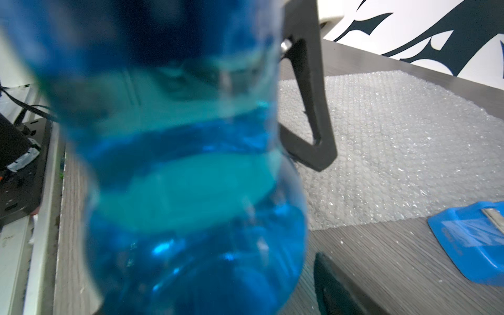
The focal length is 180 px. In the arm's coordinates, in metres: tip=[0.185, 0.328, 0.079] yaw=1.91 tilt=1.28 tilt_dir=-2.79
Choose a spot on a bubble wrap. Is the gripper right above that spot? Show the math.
Bubble wrap: pixel (417, 163)
Spot straight below the gripper: (248, 291)
Error right in the image ≈ 0.209 m
Error up in the image ≈ 0.120 m
Image right, in the arm's axes = (cos(yaw), sin(yaw)) = (cos(1.91), sin(1.91)) = (-0.333, 0.943)
Image up, in the arm's axes = (-sin(yaw), cos(yaw)) = (-0.943, -0.333)
Move = error right · image right + error up · image up = 0.209 · (-0.333, 0.943) + 0.120 · (-0.943, -0.333) = (-0.183, 0.157) m
New position = tip + move = (0.185, 0.328) + (-0.183, 0.157) = (0.002, 0.485) m
Distance to move = √((-0.183)² + 0.157²) = 0.241 m
Lined up (within 0.02 m)? 0.241 ≥ 0.02, so no
